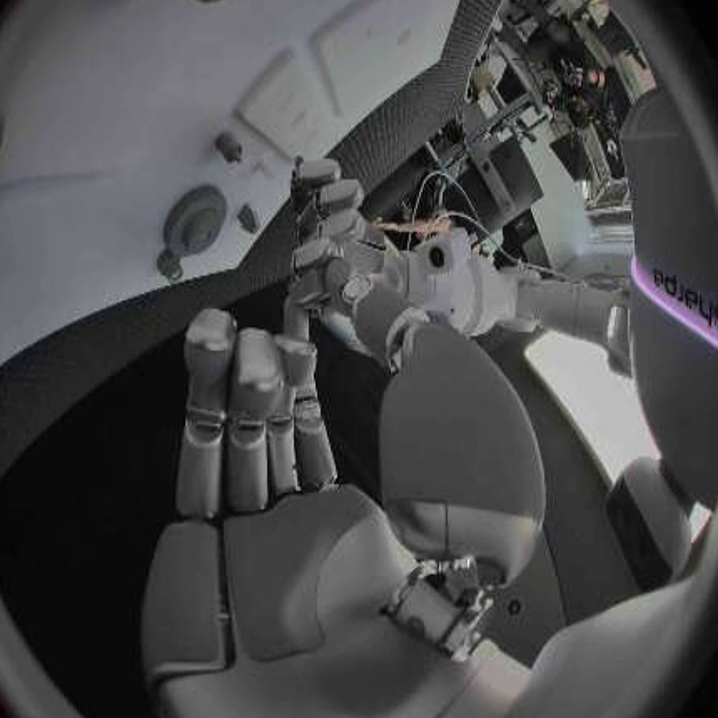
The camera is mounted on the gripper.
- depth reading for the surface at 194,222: 135 millimeters
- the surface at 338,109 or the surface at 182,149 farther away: the surface at 338,109
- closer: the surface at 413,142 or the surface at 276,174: the surface at 276,174
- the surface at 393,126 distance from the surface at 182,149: 343 millimeters
